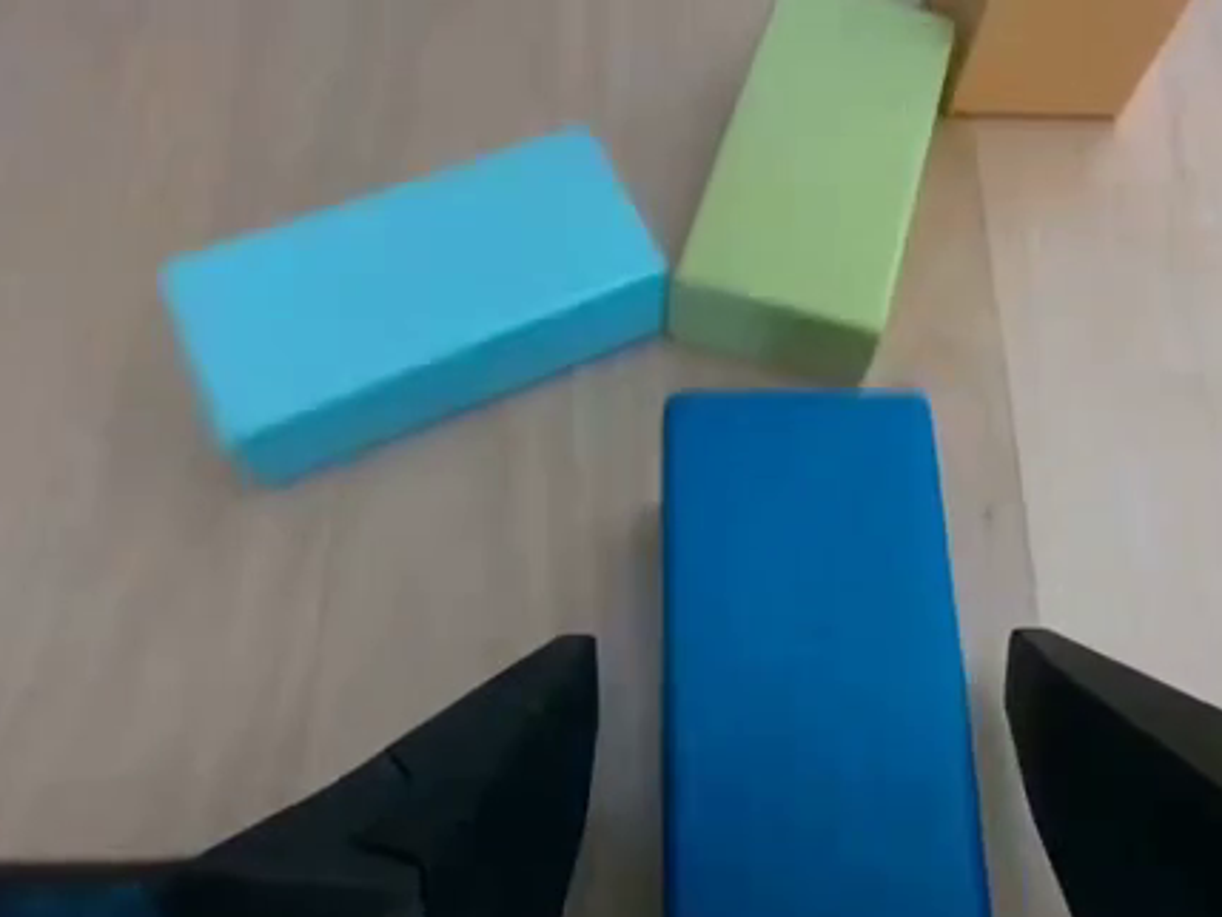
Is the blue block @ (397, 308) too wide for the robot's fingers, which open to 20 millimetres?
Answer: Yes
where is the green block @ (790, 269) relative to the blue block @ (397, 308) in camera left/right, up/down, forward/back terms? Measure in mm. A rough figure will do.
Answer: 52 millimetres right, 7 millimetres up, 6 millimetres forward
